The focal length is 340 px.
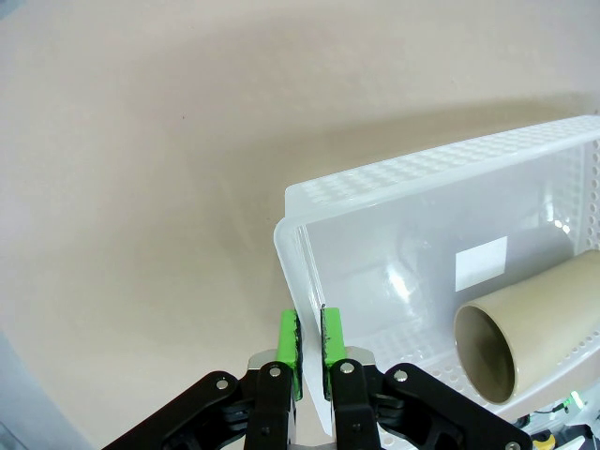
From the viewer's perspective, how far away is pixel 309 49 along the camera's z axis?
0.19 meters

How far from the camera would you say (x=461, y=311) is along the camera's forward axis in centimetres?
22.7

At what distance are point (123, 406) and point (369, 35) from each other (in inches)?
17.44

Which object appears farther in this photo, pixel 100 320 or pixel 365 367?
pixel 100 320

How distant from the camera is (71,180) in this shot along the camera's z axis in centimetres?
22.3

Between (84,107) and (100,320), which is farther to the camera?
(100,320)

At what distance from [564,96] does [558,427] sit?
995 mm

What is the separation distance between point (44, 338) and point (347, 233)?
346mm

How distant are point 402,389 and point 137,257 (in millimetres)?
227

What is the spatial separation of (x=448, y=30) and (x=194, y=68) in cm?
17.2

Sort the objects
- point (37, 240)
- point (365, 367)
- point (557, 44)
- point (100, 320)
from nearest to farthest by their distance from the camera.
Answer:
point (365, 367), point (557, 44), point (37, 240), point (100, 320)

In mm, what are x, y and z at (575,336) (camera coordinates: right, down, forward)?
(204, 79, 183)

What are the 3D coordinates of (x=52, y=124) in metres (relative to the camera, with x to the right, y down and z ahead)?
(-0.192, -0.082, 0.204)

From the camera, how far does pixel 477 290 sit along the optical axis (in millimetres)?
246

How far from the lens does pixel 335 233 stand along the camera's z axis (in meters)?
0.22

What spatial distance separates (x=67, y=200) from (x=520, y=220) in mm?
360

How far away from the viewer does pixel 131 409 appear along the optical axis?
32.9 cm

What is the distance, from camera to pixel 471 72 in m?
0.20

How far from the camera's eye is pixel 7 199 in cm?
22.6

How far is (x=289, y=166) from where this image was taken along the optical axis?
0.22 m

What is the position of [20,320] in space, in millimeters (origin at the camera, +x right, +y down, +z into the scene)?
(-316, 102, 280)

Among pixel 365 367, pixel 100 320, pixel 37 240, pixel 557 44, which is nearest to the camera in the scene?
pixel 365 367

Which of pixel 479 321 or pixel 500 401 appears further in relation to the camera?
pixel 479 321
